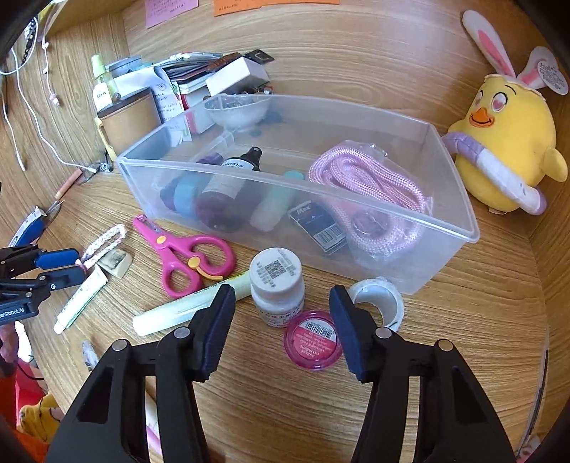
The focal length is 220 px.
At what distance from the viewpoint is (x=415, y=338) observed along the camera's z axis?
0.115 m

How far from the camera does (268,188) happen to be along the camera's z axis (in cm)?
10.9

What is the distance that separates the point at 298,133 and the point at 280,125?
24 millimetres

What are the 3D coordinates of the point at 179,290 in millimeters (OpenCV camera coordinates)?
(-77, 41, 150)

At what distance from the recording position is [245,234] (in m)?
0.156

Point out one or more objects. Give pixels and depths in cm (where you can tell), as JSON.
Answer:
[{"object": "clear plastic bin", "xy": [449, 228]}, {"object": "pink rope", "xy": [371, 178]}, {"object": "tape roll", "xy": [381, 296], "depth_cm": 12.0}, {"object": "yellow chick plush", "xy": [506, 142]}, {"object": "white bottle", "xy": [276, 285], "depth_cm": 9.7}, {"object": "pink round tin", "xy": [314, 338], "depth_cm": 11.5}]

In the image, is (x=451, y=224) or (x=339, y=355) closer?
(x=451, y=224)

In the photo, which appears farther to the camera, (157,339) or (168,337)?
(157,339)

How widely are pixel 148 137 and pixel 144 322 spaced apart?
0.160 metres

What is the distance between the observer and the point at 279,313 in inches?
4.32

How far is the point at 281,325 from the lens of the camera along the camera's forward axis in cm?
12.6

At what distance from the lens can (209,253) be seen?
0.174 m

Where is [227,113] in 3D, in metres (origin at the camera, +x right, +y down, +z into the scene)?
(-0.070, -0.161, 0.249)

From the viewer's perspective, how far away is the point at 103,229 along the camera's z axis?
201 millimetres

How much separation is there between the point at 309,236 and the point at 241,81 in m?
0.264

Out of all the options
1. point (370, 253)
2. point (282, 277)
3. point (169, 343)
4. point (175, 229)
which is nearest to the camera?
point (169, 343)

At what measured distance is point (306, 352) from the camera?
11.0 centimetres

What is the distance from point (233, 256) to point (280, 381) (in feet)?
0.313
